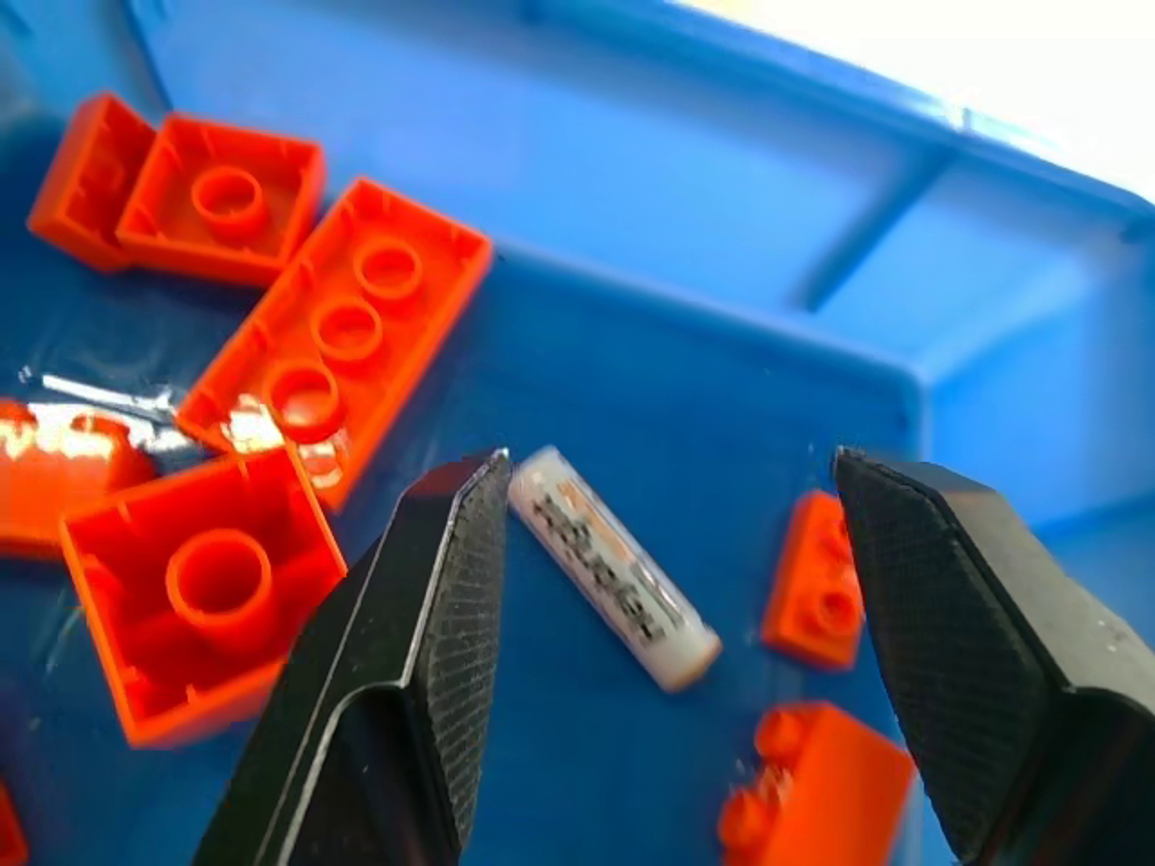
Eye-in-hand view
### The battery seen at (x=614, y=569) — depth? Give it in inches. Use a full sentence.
From the lens, the battery seen at (x=614, y=569) is about 5.1 inches away.

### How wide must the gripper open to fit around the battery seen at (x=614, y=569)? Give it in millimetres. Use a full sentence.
The battery seen at (x=614, y=569) is approximately 13 millimetres in width.

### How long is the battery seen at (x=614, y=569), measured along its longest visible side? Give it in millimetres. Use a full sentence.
In real life, the battery seen at (x=614, y=569) is about 50 millimetres long.

